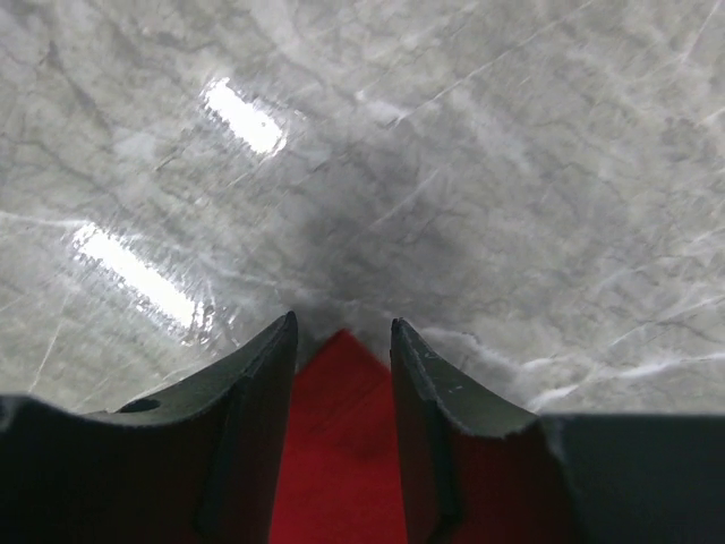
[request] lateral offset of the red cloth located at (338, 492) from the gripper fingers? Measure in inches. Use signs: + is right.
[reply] -0.1
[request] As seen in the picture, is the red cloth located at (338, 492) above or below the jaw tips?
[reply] below
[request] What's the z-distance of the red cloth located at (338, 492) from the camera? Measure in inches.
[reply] 6.6
